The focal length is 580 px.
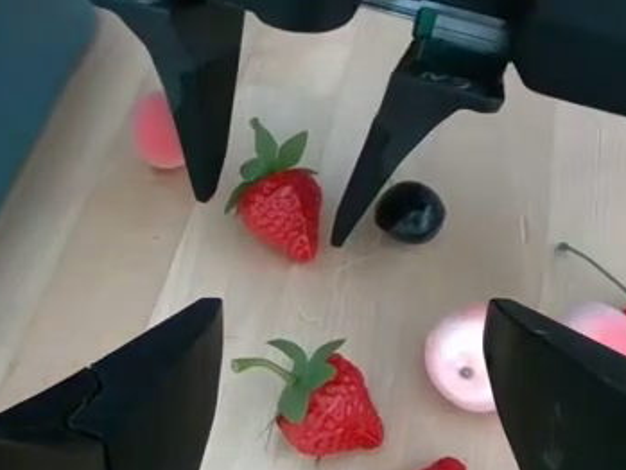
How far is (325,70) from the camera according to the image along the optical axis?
27.0cm

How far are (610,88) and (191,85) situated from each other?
11.8 cm

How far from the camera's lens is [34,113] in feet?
0.83

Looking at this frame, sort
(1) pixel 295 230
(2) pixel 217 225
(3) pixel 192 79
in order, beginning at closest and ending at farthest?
1. (3) pixel 192 79
2. (1) pixel 295 230
3. (2) pixel 217 225

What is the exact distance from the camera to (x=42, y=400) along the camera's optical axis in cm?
6.8

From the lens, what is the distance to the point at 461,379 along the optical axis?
0.18 m

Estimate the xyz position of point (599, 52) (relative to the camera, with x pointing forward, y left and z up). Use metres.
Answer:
(0.132, -0.065, 0.041)

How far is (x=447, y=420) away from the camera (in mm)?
198

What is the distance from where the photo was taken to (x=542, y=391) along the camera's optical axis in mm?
83

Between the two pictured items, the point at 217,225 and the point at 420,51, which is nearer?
the point at 420,51

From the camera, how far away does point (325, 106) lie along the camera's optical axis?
26.1 centimetres

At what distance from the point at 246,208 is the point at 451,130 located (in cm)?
9.7

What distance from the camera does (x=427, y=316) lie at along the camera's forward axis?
21.4cm

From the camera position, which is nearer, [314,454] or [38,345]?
[314,454]

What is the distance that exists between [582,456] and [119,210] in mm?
211

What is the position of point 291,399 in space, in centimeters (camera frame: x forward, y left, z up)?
(17.9, 0.7, -5.0)

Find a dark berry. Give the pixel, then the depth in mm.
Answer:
[408,212], 212 mm

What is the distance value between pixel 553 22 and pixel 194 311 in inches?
4.00
